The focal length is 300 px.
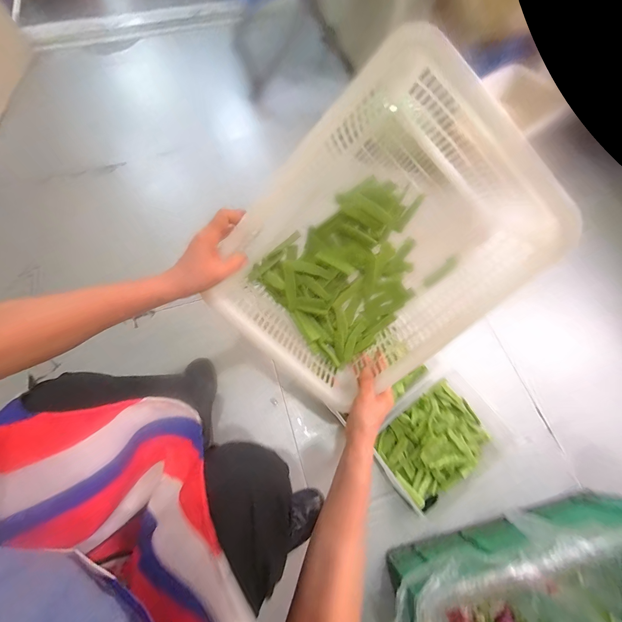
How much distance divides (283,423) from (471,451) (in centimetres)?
44.3

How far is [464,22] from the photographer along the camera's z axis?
1.013 meters

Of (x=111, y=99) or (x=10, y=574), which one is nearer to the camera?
(x=10, y=574)

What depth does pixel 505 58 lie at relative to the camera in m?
1.013

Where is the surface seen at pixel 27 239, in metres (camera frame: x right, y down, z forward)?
(-1.090, -0.275, 1.152)

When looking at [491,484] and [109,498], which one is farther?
[491,484]

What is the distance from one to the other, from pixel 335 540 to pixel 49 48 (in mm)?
1889

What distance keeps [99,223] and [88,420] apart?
130.2 centimetres

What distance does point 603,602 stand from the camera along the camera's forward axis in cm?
46.2

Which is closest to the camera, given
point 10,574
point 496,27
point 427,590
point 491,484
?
point 10,574

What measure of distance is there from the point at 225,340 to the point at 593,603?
832 millimetres

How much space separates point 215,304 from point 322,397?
21.2cm

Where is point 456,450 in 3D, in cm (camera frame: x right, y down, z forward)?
(32.6, 31.3, 67.0)

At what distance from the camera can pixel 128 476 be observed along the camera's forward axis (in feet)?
1.050

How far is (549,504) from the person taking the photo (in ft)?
2.243

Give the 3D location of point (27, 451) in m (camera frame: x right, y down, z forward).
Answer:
(-0.239, 0.119, 0.252)

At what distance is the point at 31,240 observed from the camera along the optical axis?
3.811 ft

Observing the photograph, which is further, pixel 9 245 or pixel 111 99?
pixel 111 99

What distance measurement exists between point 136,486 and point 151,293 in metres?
0.220

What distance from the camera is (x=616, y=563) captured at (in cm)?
45.5

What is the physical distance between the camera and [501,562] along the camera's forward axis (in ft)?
1.483

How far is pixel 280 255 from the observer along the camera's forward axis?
0.478m

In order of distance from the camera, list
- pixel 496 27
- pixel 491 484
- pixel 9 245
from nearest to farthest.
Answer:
pixel 491 484 < pixel 496 27 < pixel 9 245
